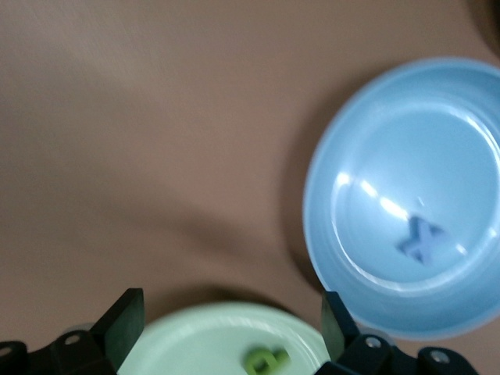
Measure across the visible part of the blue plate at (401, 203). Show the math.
True span ≈ 19.5 cm
Opposite edges: (401, 66), (401, 337)
Apparent span = 337 − 66 = 271 px
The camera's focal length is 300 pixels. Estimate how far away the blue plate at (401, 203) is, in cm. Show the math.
Distance from the camera = focal length × true span / apparent span = 300 × 19.5 / 271 = 21.6 cm
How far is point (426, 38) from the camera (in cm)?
21.8
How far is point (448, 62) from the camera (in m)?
0.205
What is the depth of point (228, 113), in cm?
20.8
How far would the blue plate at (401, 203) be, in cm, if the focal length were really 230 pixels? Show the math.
Distance from the camera = focal length × true span / apparent span = 230 × 19.5 / 271 = 16.5 cm
